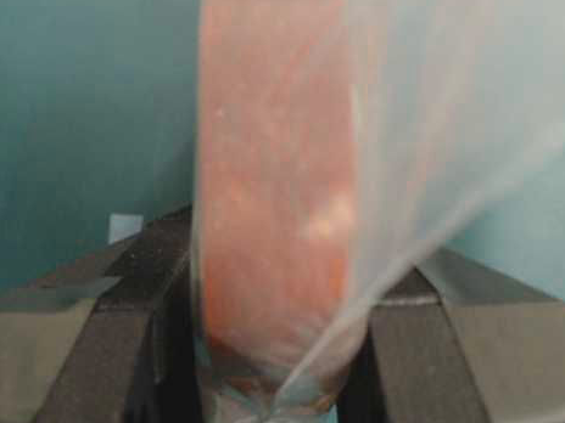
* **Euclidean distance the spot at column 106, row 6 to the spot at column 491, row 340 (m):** 0.115
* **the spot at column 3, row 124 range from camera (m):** 0.155
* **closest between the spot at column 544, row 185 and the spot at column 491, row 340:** spot at column 491, row 340
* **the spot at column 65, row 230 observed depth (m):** 0.153
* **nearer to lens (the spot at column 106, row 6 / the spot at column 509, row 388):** spot at column 509, row 388
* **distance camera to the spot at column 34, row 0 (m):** 0.159
